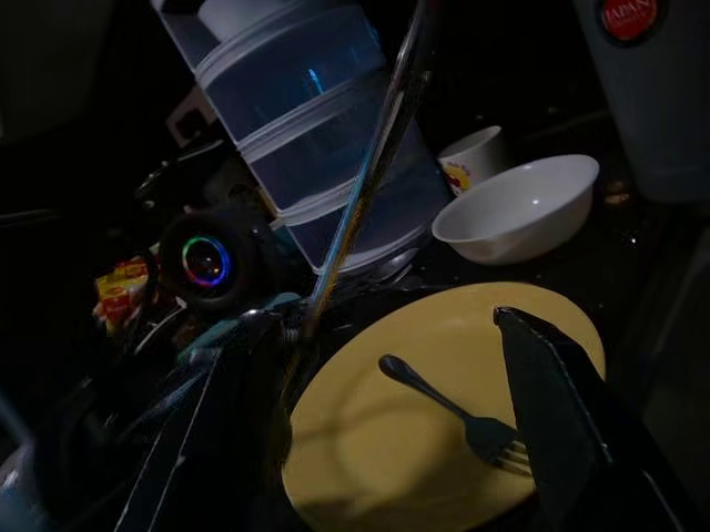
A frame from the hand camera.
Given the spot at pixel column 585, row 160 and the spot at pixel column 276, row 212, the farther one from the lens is the spot at pixel column 276, row 212.
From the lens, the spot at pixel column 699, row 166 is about 13.3 inches away.
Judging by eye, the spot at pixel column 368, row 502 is 9.7 inches from the camera.
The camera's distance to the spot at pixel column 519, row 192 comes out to 18.4 inches.
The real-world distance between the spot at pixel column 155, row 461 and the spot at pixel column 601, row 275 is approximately 13.7 inches.
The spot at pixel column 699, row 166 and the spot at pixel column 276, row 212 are 17.9 inches apart.
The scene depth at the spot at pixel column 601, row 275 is 13.2 inches.
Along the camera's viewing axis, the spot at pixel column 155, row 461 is 2.5 inches out.
